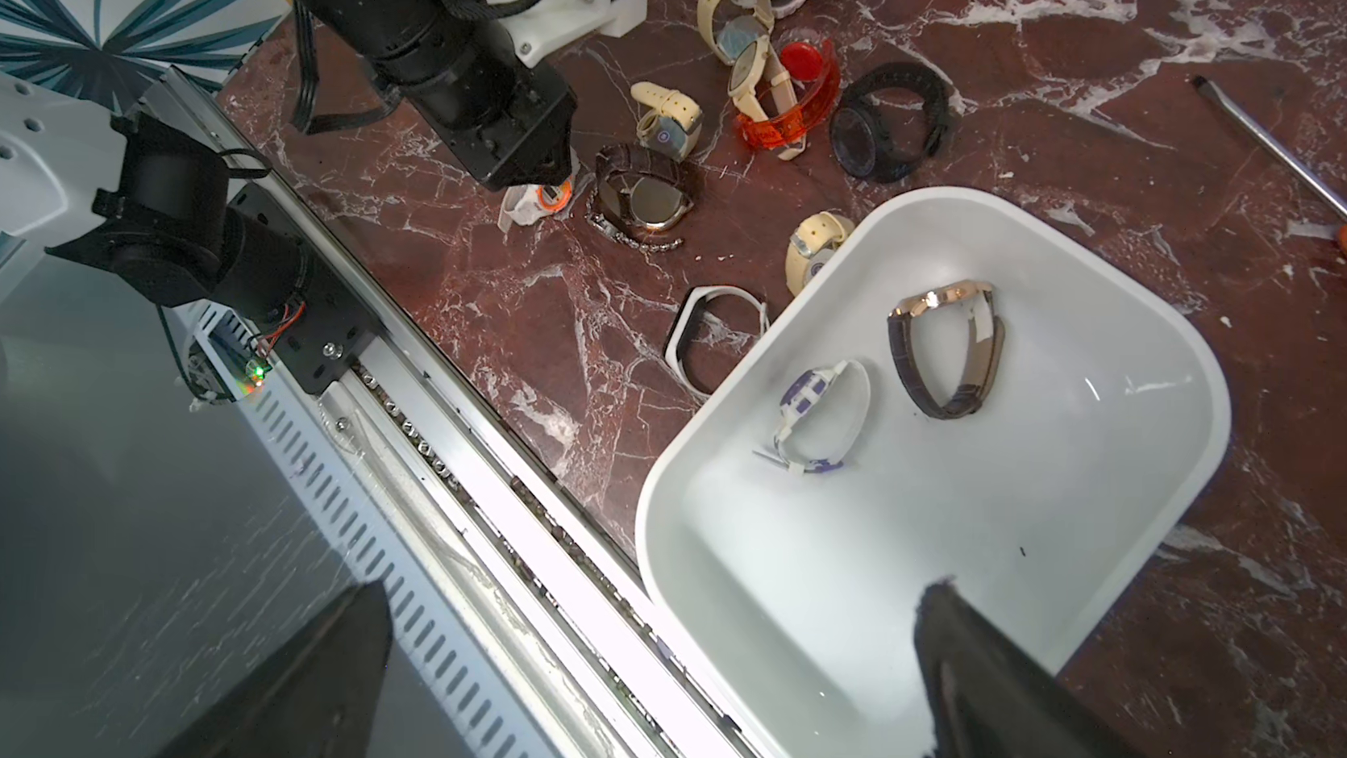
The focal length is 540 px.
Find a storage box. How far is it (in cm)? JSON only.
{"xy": [846, 622], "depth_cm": 28.3}
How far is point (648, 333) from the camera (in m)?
0.357
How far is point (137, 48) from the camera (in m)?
0.536
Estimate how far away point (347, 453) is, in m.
0.381
